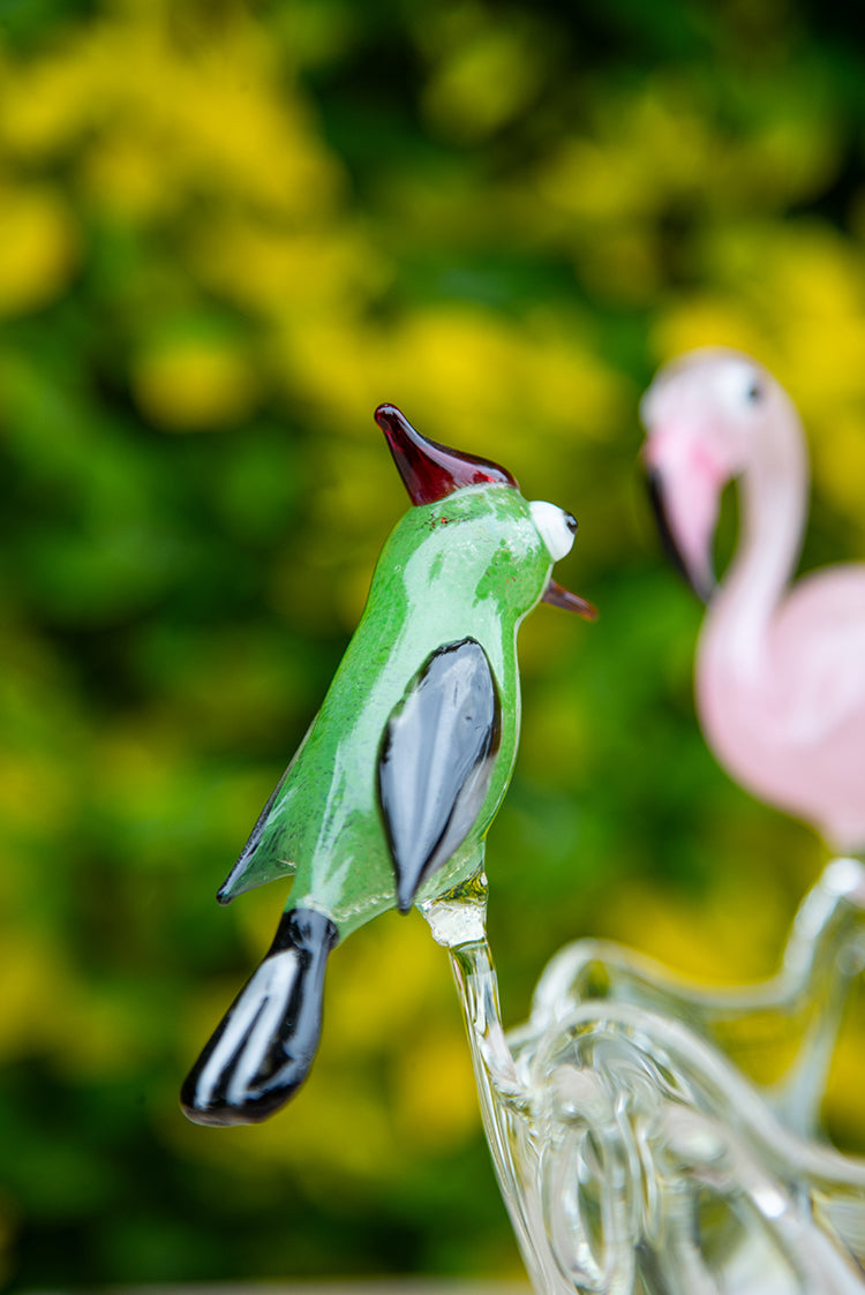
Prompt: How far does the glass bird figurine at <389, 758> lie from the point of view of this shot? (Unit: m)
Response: 0.123

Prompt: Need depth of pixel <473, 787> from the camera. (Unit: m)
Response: 0.124

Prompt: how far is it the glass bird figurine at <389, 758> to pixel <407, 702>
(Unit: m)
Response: 0.004

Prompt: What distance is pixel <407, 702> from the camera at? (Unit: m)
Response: 0.124

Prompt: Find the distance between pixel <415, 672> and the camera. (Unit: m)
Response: 0.126

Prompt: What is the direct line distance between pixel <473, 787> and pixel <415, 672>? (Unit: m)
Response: 0.009

